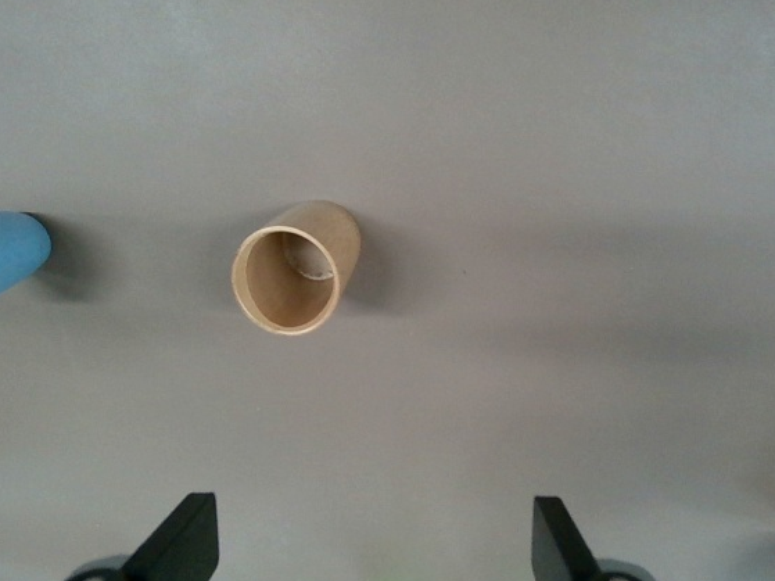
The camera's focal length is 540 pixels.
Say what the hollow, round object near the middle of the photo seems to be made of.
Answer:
It seems to be made of wood, bamboo or a similar tan material.
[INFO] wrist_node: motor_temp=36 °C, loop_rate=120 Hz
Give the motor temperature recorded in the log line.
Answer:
The motor temperature recorded is 36 °C.
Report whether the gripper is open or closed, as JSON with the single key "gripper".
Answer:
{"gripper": "open"}
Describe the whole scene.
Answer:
A hollow tan cylinder, like a cup, stands on a plain grey surface with its open end facing the camera. Part of a rounded blue object shows at the left edge, and soft shadows fall across the surface. Two dark gripper fingers reach in from the bottom edge.
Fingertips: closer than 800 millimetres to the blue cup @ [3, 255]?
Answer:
Yes.
